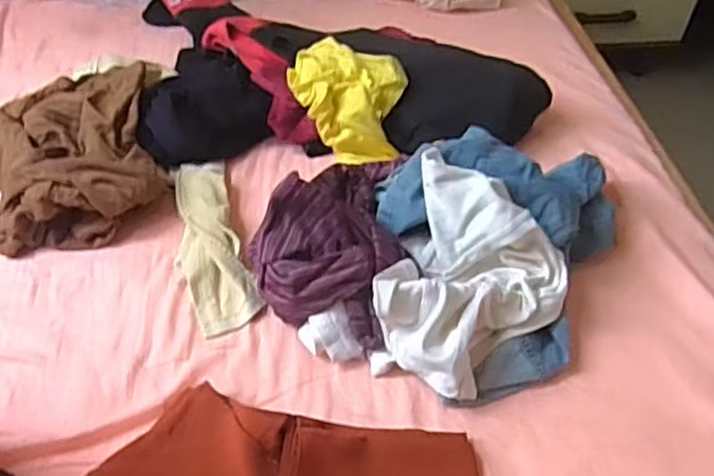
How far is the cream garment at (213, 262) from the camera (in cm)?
81.9
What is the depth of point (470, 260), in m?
0.622
